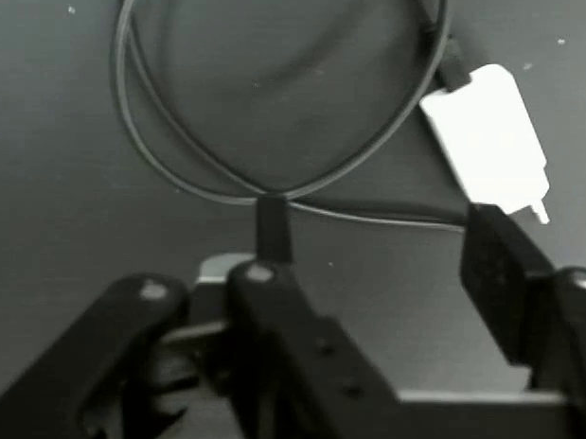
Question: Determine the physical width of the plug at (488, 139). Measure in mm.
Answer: The true width of the plug at (488, 139) is 41 mm.

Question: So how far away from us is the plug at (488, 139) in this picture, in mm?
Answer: The z-distance from the camera to the plug at (488, 139) is 318 mm.

